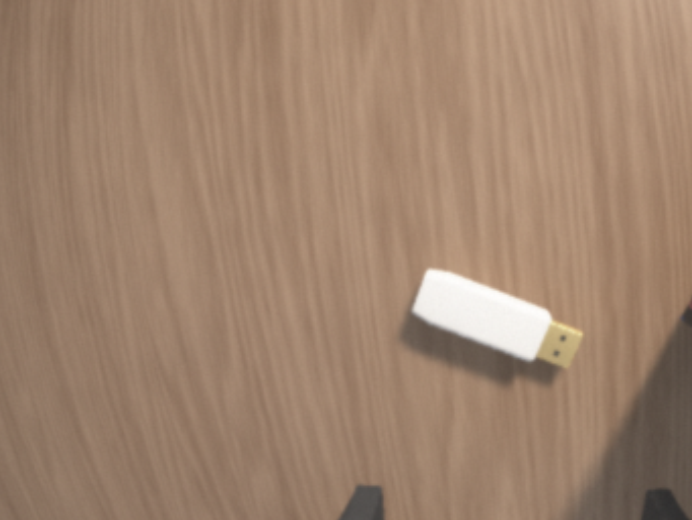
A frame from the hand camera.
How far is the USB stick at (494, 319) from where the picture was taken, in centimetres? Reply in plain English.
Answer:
The estimated depth of the USB stick at (494, 319) from the camera is 15.7 centimetres.
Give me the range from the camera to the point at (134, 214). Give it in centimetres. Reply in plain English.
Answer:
The z-distance from the camera to the point at (134, 214) is 19.5 centimetres.
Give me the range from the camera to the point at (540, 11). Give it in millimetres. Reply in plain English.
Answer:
Measured from the camera, the point at (540, 11) is 151 millimetres away.
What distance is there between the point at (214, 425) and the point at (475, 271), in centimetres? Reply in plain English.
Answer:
The distance separating the point at (214, 425) and the point at (475, 271) is roughly 11.4 centimetres.
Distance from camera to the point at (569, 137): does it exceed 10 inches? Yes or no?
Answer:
No
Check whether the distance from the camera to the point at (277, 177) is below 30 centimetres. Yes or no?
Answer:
Yes
